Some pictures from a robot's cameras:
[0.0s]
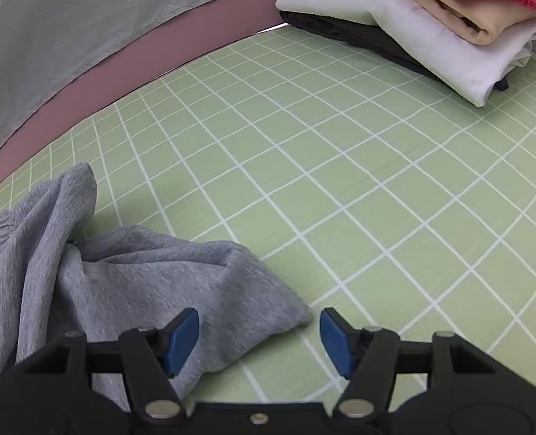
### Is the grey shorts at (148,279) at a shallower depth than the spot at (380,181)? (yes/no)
yes

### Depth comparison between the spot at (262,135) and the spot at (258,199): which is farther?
the spot at (262,135)

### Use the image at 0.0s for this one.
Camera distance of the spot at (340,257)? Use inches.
approx. 8.2 inches

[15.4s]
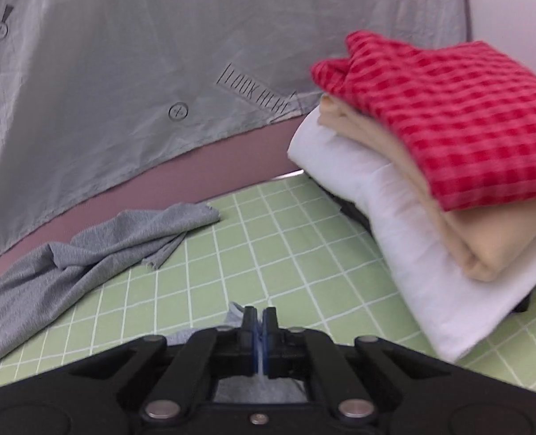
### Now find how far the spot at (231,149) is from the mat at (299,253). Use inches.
approx. 8.3 inches

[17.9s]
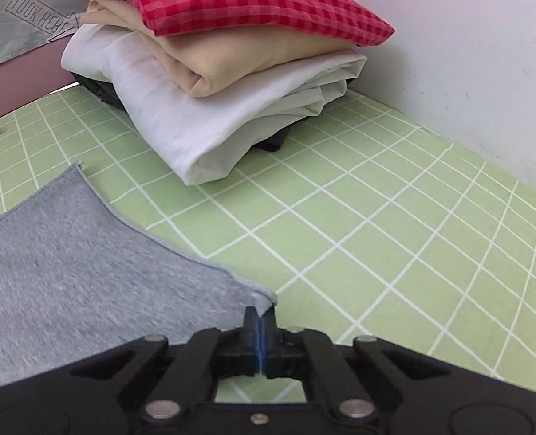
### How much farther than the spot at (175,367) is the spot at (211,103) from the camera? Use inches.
approx. 5.9 inches

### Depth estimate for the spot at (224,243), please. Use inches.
approx. 8.5 inches

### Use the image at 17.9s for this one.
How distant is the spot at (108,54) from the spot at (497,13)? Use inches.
approx. 14.9 inches

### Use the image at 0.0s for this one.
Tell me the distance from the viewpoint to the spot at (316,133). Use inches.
approx. 11.4 inches

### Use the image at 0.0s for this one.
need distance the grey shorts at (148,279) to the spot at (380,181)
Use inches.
approx. 7.1 inches

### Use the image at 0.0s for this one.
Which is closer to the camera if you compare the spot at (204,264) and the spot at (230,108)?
the spot at (204,264)

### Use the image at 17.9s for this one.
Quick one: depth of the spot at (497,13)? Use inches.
approx. 9.0 inches

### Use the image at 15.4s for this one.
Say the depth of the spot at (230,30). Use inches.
approx. 15.5 inches

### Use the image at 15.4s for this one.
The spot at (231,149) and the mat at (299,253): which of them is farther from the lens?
the spot at (231,149)

